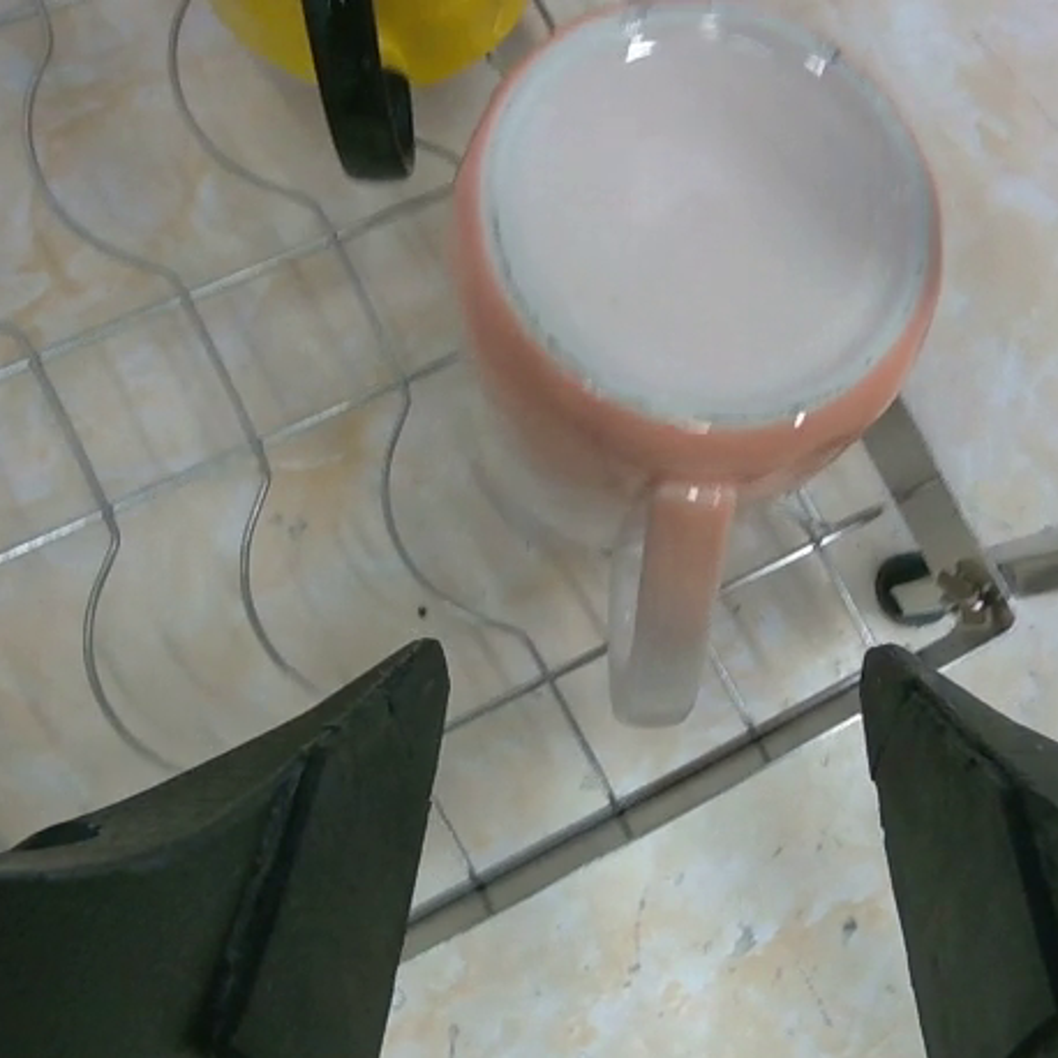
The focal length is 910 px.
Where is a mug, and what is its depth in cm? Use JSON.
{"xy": [696, 213], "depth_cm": 13.8}
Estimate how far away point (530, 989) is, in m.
0.255
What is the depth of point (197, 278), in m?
0.267
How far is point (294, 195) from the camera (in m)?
0.272
